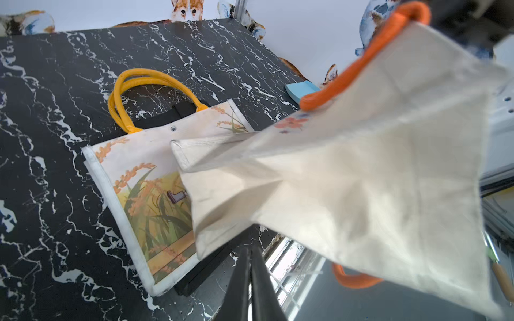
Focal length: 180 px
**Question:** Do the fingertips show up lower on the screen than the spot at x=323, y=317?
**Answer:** No

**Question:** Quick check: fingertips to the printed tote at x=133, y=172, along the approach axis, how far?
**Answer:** 205 mm

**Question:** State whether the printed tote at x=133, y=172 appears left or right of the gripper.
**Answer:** Left

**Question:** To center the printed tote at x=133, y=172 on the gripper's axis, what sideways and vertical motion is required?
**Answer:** 204 mm to the left; 76 mm down

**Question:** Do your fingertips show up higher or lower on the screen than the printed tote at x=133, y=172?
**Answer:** Lower

